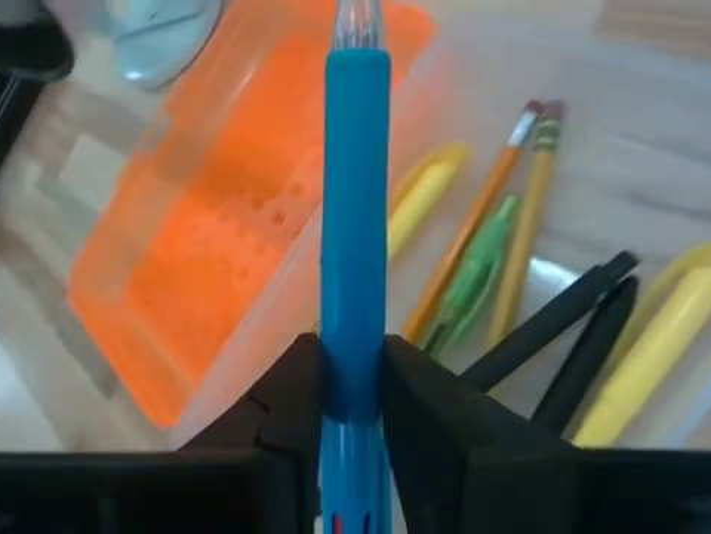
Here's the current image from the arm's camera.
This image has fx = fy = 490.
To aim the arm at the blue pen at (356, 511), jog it 1 mm to the right and 29 mm down.
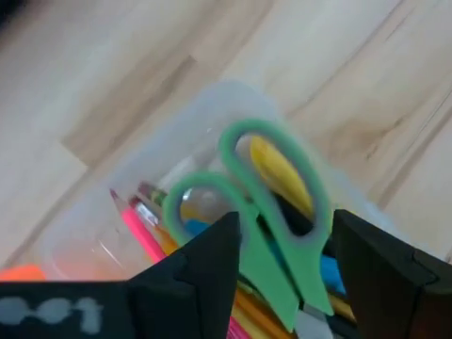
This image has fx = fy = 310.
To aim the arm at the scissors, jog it 5 mm to the right and 52 mm down.
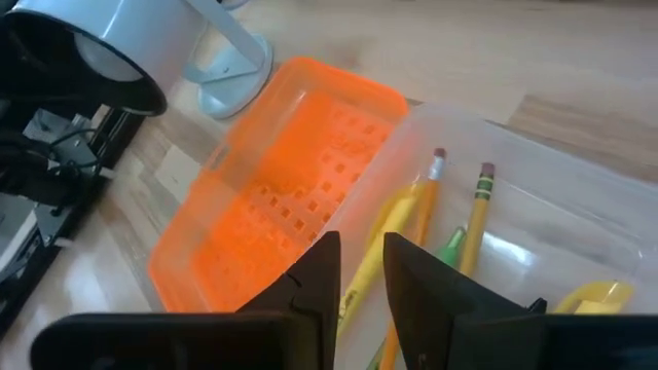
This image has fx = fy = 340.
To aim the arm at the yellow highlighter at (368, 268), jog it 11 mm to the right and 56 mm down.
